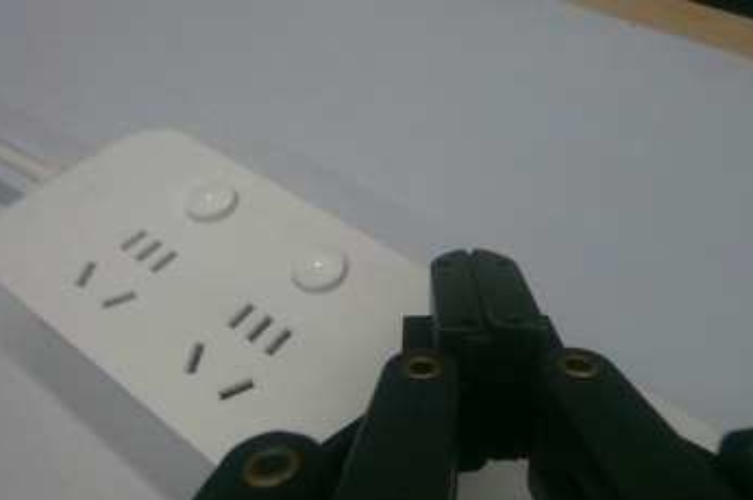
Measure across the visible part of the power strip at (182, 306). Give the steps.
Real size ≈ 6.8 cm
Opposite edges: (129, 389), (264, 179)
Size in the image = √((264 - 129)² + (389 - 179)²) = 250 px
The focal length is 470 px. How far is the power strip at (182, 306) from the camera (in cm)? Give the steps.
Distance from the camera = focal length × real size / size in the image = 470 × 6.8 / 250 = 12.8 cm
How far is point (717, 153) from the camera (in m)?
0.210
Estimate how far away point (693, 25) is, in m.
0.297
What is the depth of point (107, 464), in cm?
12.4
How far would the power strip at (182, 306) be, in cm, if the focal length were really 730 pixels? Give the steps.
Distance from the camera = focal length × real size / size in the image = 730 × 6.8 / 250 = 19.9 cm
